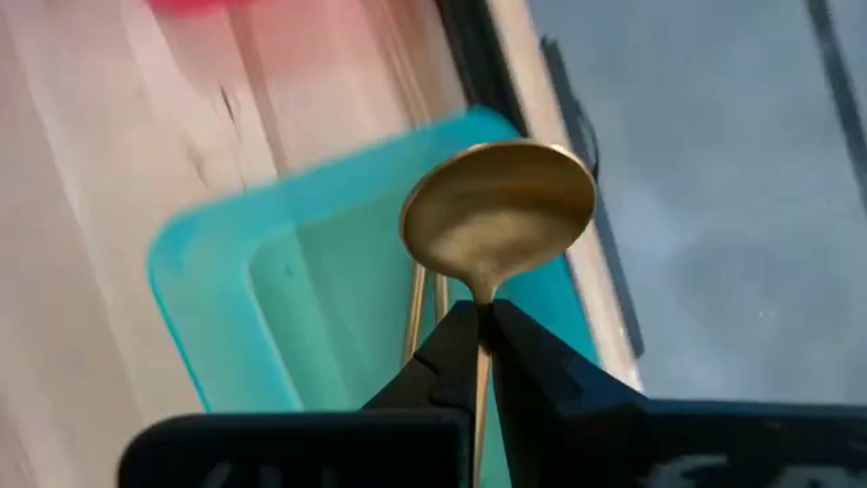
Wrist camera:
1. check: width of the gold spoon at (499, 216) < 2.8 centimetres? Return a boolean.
False
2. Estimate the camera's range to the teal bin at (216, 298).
20.0 centimetres
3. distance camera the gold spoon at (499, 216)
10.4 centimetres
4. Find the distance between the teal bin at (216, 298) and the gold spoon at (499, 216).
15.4 centimetres
